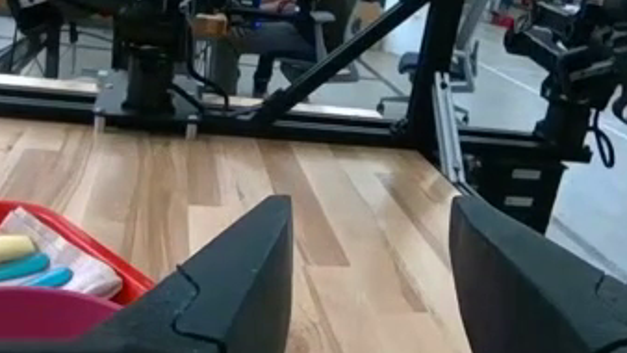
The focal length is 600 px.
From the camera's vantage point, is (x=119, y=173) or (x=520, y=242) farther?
(x=119, y=173)

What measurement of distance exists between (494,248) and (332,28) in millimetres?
2409

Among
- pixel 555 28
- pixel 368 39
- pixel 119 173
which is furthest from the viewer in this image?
pixel 555 28

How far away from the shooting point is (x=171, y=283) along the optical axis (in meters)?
0.074

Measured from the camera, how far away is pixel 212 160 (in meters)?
0.692

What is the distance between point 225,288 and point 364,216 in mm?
546

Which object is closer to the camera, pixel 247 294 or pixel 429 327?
pixel 247 294

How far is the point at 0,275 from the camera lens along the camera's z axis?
41.0cm

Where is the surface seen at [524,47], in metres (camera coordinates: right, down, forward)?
(0.316, -0.194, 0.883)

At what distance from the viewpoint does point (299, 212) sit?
60.1cm

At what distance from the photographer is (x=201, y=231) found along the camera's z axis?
535mm

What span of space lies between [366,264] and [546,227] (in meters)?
0.501

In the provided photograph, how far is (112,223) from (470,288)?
473 mm

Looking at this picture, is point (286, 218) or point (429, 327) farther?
point (429, 327)

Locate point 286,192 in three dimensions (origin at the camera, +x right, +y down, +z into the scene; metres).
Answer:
(-0.028, 0.016, 0.645)

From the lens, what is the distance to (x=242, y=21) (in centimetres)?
213.3

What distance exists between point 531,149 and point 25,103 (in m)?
0.684

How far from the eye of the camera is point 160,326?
0.064 metres

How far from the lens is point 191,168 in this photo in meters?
0.665

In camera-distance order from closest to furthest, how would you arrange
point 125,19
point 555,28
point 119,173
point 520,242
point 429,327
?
point 520,242 → point 429,327 → point 119,173 → point 125,19 → point 555,28

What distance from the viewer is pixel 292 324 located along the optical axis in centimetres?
43.3

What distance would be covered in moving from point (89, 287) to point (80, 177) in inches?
8.71

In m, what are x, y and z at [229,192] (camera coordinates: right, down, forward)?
(-0.086, 0.015, 0.622)
